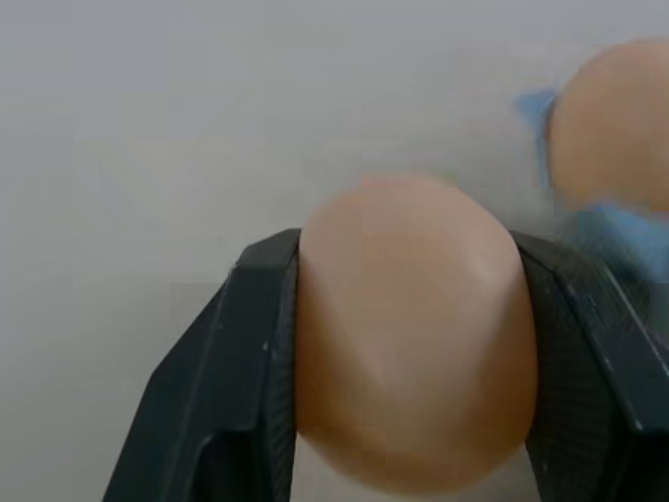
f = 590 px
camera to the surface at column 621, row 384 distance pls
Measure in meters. 0.060 meters
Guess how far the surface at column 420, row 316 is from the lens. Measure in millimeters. 76 millimeters
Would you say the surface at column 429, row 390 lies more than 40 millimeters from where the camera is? Yes
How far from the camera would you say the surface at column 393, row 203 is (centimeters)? 8.7 centimeters
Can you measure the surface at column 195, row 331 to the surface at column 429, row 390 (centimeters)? 2.9 centimeters
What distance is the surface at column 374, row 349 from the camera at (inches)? 3.0 inches
